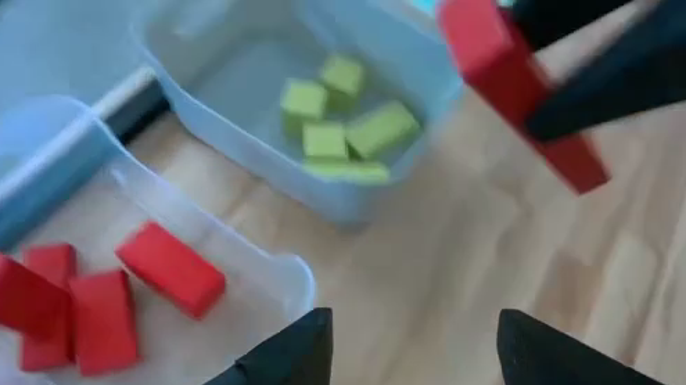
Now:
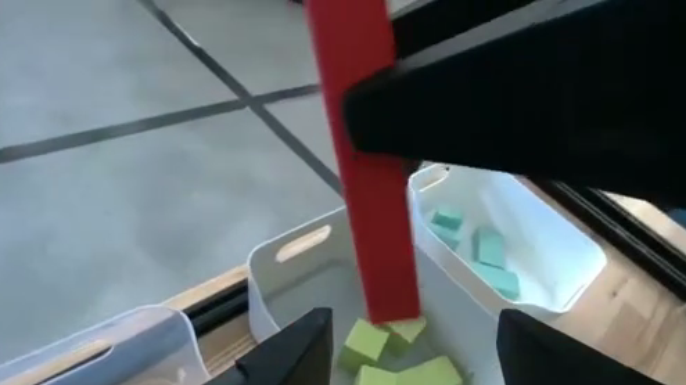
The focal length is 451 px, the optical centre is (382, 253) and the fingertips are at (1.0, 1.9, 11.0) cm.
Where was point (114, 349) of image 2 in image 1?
[41, 162]
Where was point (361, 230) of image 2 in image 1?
out of view
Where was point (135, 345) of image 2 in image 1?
[62, 158]
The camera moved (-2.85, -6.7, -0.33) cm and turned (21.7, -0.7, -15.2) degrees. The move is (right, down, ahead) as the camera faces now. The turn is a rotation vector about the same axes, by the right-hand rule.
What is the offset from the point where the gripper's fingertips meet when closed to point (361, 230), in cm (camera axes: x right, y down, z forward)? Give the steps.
Same point in image 1: out of view, so can't triangulate
Estimated depth ≈ 10.4 cm
Right of the camera = (x - centre x) * depth / focal length = (361 - 382) * 10.4 / 451 = -0.5 cm
Down from the camera = (y - centre y) * depth / focal length = (230 - 253) * 10.4 / 451 = -0.5 cm
From the fingertips = (right, down, depth) - fingertips = (-0.5, -0.5, 10.4) - (1.0, 1.9, 11.0) = (-1.5, -2.4, -0.6) cm
If I closed now, would that point be between the fingertips? no
